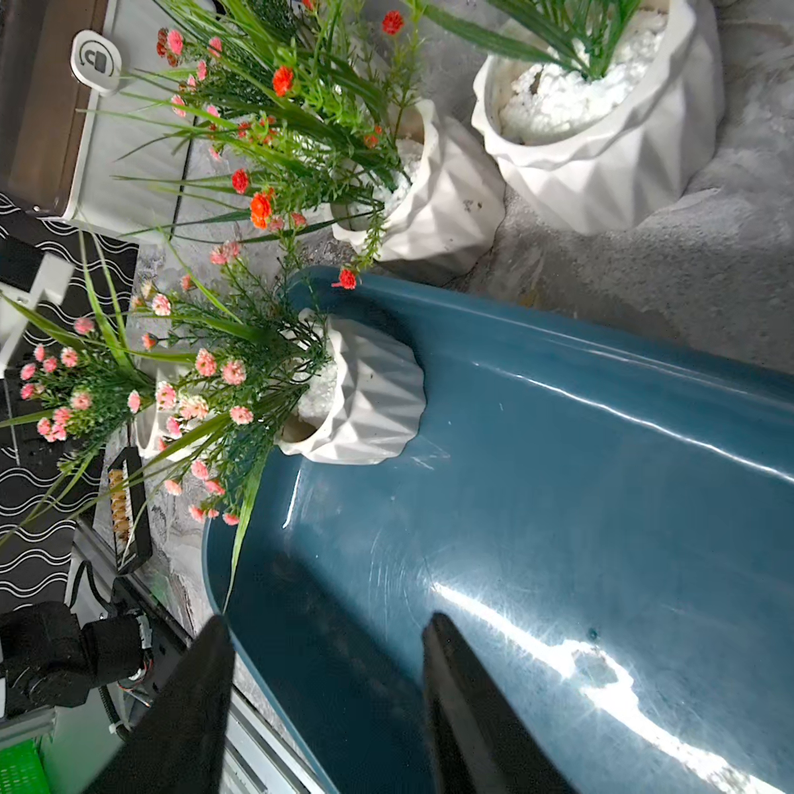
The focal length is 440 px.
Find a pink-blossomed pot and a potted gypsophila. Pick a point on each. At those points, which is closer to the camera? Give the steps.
Pink-blossomed pot: at (364, 434), depth: about 27.4 cm
Potted gypsophila: at (597, 87), depth: about 19.2 cm
Depths: 19.2 < 27.4
Closer: potted gypsophila
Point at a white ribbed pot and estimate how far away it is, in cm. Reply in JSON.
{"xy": [593, 180], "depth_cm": 19.3}
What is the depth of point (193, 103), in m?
0.26
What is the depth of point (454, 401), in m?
0.29
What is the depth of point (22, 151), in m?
0.49
